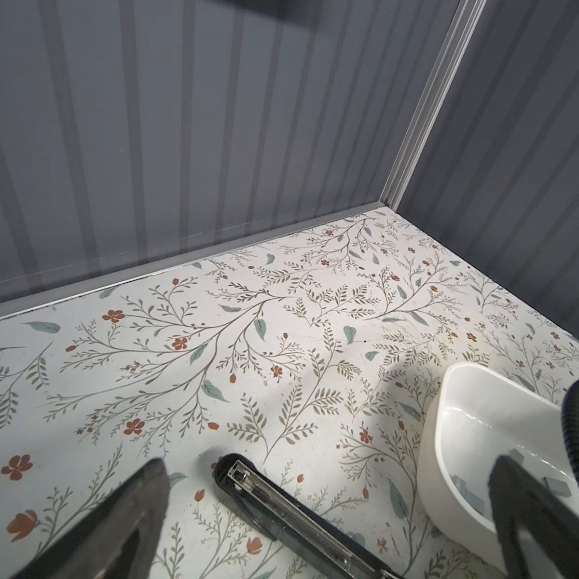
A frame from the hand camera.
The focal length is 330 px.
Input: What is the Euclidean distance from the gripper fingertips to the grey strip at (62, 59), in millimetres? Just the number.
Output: 368
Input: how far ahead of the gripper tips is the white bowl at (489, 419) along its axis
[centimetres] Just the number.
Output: 21
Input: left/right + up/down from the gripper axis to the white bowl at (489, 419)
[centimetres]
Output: 19 to the right; 21 down
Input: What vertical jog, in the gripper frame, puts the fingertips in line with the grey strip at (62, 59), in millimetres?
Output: 128 up
